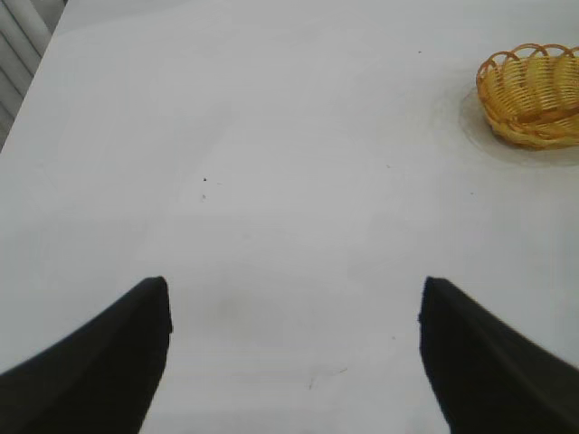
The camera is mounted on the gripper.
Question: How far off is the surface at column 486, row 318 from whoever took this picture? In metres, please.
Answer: Approx. 0.099 m

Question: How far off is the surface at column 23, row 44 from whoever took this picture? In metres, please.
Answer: Approx. 0.606 m

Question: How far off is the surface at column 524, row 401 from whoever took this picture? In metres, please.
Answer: Approx. 0.074 m

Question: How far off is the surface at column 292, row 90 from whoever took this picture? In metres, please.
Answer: Approx. 0.500 m

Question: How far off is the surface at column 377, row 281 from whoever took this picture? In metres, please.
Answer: Approx. 0.368 m

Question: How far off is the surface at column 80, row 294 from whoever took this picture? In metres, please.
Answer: Approx. 0.364 m

